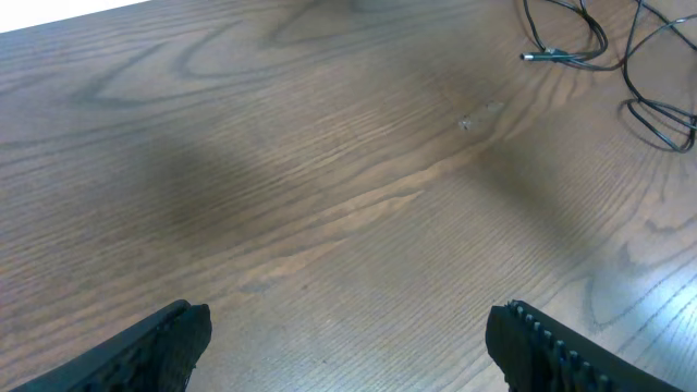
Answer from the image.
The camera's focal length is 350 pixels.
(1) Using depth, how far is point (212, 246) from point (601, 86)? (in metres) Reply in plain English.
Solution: Measured in 3D, the distance from point (212, 246) to point (601, 86) is 0.585 m.
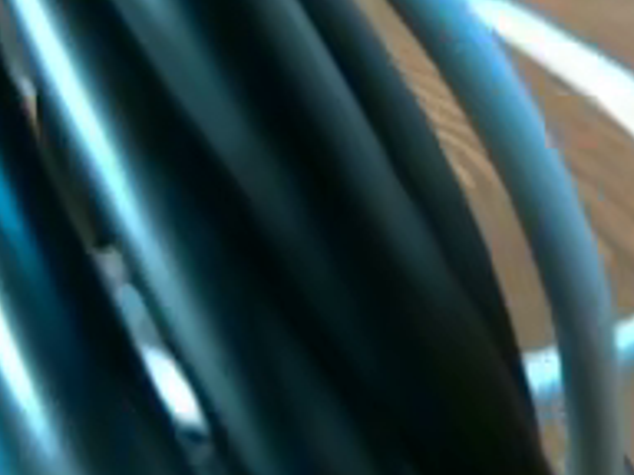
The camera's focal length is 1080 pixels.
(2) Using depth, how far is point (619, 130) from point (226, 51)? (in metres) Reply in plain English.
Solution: Measured in 3D, the distance from point (619, 130) to point (226, 51) is 0.522 m.
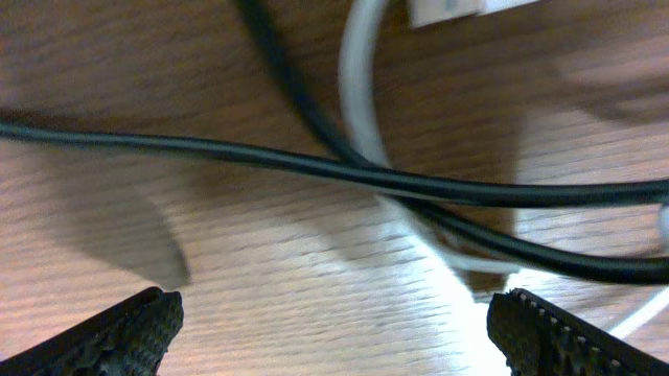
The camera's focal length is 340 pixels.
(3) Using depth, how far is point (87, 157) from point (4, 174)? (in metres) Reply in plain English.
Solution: Measured in 3D, the distance from point (87, 157) to point (4, 174) is 0.024 m.
